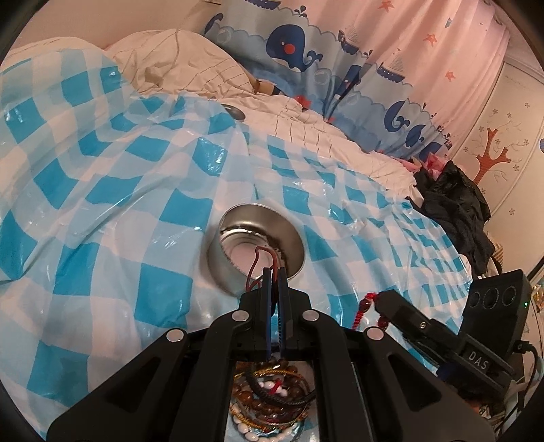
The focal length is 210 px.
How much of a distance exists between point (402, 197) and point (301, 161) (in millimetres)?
580

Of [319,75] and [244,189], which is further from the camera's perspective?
[319,75]

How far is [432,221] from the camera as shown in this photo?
69.1 cm

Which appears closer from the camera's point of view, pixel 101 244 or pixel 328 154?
pixel 101 244

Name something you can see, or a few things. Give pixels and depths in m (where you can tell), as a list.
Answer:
- whale-print curtain (306,50): 0.733 m
- blue-and-white checked plastic sheet (101,238): 0.158 m
- open round metal tin (218,252): 0.194 m
- thin red-brown cord bracelet (253,265)
- cream quilt (176,65): 0.529 m

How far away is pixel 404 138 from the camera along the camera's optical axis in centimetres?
102.8

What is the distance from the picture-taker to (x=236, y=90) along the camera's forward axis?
0.688 meters

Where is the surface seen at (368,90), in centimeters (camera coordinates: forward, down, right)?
(81.9, -65.8, 49.2)

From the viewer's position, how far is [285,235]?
0.258 m

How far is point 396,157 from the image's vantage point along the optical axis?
3.564 feet

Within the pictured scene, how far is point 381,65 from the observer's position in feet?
2.369

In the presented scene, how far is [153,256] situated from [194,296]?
0.056 meters

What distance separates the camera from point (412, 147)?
1147mm

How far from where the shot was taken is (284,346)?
0.068 meters

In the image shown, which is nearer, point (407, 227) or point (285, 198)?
point (285, 198)

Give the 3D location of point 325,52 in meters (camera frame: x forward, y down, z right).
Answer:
(0.730, -0.802, 0.262)

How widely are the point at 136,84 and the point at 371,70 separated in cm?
101.7

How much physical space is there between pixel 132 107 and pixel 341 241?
504 mm
